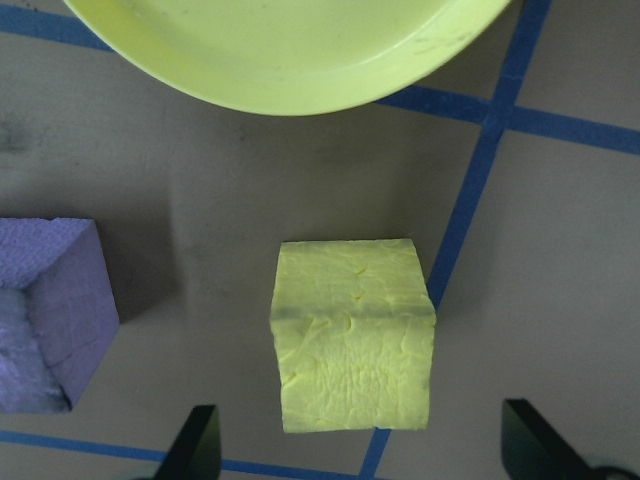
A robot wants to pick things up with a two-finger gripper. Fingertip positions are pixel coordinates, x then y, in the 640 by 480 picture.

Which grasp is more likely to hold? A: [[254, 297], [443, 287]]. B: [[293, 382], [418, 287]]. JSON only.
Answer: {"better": "A", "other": "finger_hits_object"}

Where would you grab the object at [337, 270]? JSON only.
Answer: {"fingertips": [[259, 332], [441, 325]]}

